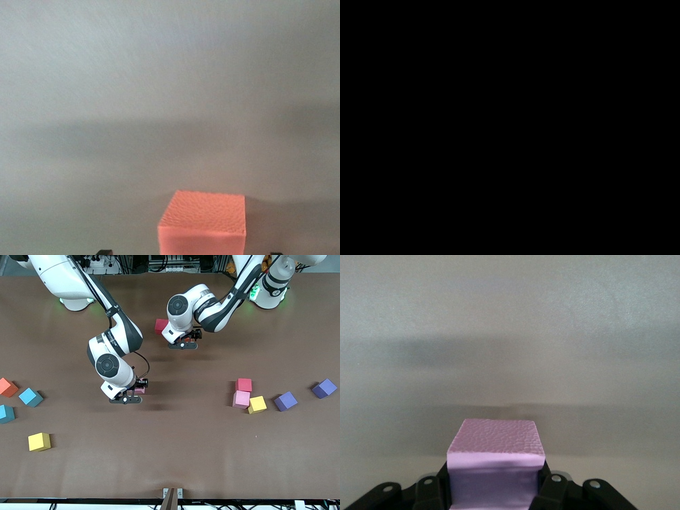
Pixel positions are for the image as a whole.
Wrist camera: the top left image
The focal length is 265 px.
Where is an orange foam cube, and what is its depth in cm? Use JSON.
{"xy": [202, 245], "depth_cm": 17.2}
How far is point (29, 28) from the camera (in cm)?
19.8
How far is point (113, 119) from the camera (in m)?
0.215
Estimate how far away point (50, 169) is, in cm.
23.8
